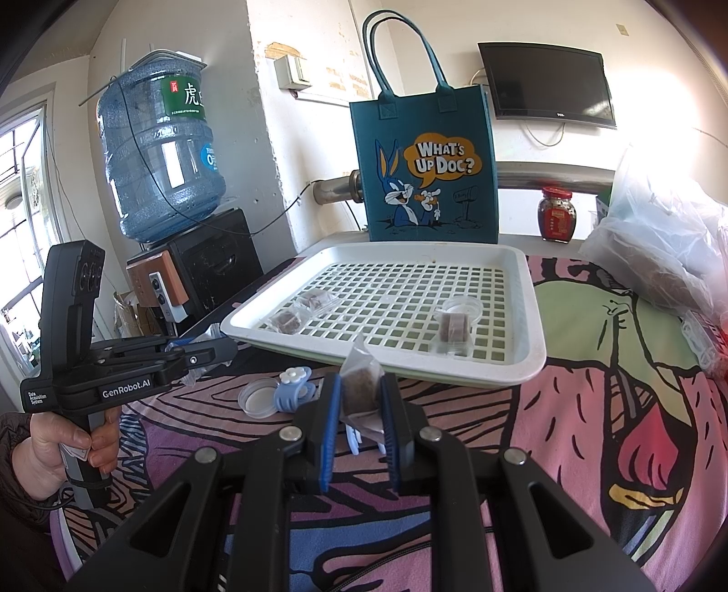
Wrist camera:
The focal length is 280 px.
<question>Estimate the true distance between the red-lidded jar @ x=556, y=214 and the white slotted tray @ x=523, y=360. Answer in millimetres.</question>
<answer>I get 407 millimetres.</answer>
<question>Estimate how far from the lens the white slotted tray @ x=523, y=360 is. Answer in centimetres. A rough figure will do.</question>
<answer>Its depth is about 17 centimetres.</answer>
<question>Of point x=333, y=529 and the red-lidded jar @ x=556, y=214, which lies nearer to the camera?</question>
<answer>Should be point x=333, y=529.</answer>
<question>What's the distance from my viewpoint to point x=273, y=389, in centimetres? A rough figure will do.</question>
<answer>It's 24 centimetres away.</answer>
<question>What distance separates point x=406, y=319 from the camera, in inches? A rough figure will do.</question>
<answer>Around 11 inches.</answer>
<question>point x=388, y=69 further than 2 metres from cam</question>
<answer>No.</answer>
